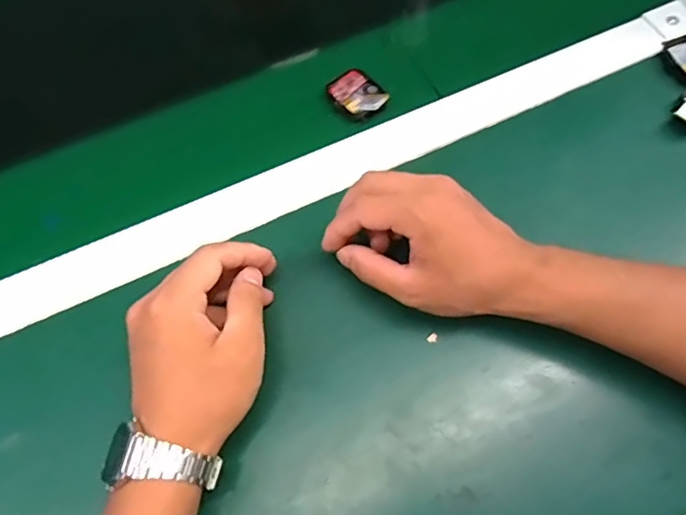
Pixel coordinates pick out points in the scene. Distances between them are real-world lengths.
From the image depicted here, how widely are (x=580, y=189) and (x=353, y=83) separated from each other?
200 mm

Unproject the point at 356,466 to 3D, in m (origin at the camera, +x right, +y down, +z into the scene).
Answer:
(0.008, 0.129, 0.335)

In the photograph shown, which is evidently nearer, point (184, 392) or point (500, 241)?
point (184, 392)

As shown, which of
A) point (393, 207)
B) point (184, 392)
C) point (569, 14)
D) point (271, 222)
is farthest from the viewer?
point (569, 14)

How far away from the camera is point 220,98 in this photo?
59.0 cm

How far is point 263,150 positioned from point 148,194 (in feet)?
0.446

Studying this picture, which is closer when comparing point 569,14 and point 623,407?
point 623,407

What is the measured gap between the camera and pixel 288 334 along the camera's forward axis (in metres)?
0.369

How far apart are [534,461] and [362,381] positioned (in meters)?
0.117

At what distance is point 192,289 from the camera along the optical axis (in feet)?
0.990

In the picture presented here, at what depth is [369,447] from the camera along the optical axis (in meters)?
0.338

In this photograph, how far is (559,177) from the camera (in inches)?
16.42

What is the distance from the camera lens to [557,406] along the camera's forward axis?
1.110ft

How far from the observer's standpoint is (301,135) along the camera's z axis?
0.605m

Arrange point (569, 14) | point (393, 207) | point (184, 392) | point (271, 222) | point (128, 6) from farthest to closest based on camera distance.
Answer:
point (128, 6) > point (569, 14) > point (271, 222) > point (393, 207) > point (184, 392)

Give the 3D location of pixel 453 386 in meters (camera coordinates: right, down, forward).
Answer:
(0.071, 0.083, 0.348)

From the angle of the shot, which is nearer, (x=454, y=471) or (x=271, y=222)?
(x=454, y=471)

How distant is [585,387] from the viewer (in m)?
0.341

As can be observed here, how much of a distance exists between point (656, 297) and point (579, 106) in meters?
0.187

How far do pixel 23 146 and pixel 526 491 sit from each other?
1.265 meters

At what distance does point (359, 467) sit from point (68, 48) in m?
1.149

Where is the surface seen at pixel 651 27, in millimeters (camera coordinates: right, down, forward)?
(269, -201, 468)

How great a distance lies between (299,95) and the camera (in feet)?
1.937
